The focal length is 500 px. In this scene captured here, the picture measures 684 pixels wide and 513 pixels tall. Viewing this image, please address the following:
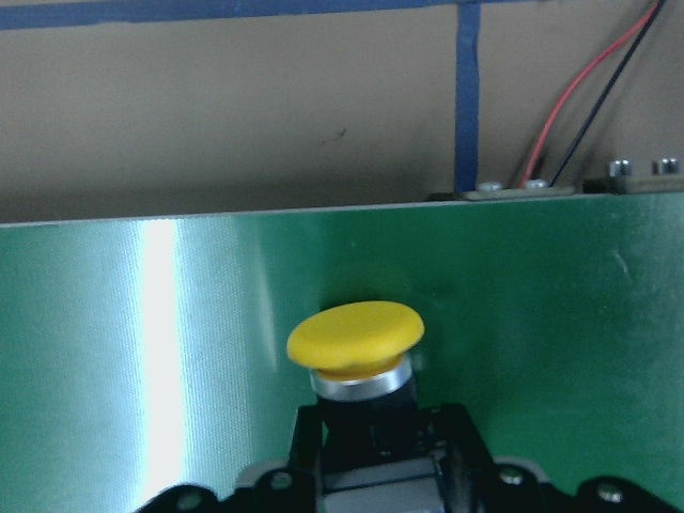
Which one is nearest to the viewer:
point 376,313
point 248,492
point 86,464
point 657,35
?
point 248,492

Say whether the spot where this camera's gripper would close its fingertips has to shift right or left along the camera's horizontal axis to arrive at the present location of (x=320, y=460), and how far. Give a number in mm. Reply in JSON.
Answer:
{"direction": "left", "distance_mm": 18}

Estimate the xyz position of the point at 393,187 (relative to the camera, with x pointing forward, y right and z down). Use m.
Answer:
(0.225, 0.022, -0.031)

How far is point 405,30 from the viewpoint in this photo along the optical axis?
8.53 inches

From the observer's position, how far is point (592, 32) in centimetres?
21.3

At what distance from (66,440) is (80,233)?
74 mm

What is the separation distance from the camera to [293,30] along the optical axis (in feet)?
0.718

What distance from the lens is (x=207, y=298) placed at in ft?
0.541

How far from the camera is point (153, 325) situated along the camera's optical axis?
0.167m

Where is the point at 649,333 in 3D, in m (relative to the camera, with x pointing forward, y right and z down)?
(0.160, 0.098, 0.025)

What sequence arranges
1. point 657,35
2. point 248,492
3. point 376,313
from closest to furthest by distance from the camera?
point 248,492 → point 376,313 → point 657,35

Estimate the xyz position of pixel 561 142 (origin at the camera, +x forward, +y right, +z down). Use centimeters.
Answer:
(21.9, 9.6, -5.0)

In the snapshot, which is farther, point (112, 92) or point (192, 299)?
point (112, 92)

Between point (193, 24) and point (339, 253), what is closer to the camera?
point (339, 253)

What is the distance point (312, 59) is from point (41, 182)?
0.457ft

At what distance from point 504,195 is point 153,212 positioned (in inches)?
6.26

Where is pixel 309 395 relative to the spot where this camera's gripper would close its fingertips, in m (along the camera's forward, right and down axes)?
(0.008, -0.024, -0.011)

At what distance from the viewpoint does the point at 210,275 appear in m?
0.164

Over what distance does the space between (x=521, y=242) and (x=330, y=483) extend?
0.300 feet

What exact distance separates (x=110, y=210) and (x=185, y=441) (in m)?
0.119

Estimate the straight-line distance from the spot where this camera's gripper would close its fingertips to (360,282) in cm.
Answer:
5.0

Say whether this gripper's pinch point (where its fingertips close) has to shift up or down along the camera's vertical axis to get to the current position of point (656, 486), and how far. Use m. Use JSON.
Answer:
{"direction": "down", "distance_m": 0.019}

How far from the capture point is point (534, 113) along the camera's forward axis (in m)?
0.219

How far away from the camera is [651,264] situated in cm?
15.6

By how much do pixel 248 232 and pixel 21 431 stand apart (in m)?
0.109

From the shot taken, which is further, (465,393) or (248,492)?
(465,393)

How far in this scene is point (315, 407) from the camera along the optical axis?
0.154 metres
